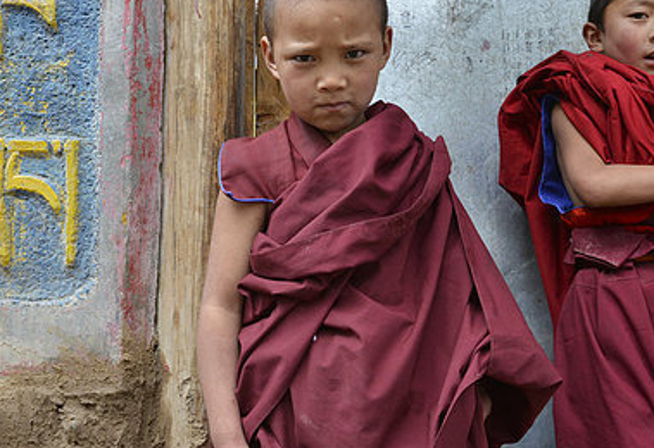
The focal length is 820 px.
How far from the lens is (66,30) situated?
65.4 inches

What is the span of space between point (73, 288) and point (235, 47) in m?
0.61

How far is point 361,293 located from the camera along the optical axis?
122 centimetres

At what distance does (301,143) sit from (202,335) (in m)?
0.35

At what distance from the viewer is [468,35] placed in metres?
2.09

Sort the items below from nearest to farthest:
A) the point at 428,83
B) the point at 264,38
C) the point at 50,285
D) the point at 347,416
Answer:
1. the point at 347,416
2. the point at 264,38
3. the point at 50,285
4. the point at 428,83

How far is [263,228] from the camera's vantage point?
133 cm

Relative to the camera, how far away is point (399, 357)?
46.5 inches

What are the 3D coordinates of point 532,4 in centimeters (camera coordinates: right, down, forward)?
(52, -56, 208)

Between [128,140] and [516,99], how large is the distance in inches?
32.6

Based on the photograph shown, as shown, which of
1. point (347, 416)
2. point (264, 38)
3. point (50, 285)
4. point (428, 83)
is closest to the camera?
point (347, 416)

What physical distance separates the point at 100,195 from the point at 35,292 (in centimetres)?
23

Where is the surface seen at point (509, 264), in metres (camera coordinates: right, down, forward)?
(0.46, 0.10, 2.04)

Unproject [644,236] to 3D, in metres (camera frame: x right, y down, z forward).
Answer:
(0.62, 0.03, 1.60)

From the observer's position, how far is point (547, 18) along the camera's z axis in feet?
6.78

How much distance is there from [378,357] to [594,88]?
771 mm

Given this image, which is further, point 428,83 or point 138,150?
point 428,83

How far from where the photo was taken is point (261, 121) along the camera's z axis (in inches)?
91.0

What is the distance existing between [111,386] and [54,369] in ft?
0.41

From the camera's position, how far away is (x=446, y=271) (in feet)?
4.25

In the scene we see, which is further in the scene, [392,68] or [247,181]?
[392,68]

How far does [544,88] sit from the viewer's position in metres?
1.69

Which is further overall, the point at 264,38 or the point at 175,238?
the point at 175,238
